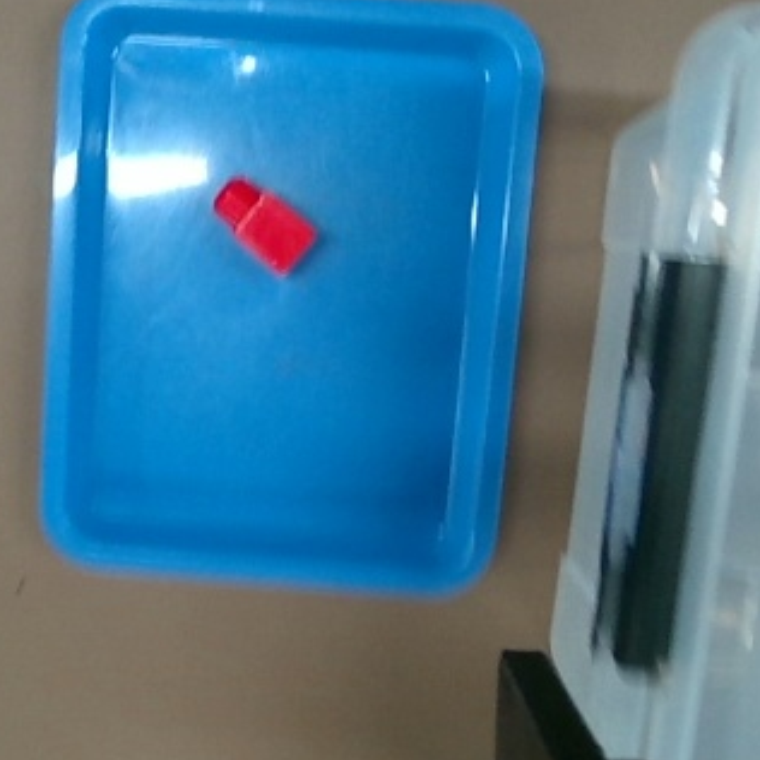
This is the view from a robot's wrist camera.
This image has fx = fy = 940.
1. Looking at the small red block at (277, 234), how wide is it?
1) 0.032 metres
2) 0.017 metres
1
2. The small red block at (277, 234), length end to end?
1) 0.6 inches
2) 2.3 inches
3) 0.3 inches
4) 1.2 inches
2
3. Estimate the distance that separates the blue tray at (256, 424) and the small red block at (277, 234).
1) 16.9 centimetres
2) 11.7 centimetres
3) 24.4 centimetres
2
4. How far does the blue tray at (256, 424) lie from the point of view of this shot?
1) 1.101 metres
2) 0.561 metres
2
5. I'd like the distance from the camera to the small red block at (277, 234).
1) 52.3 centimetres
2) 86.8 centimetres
1
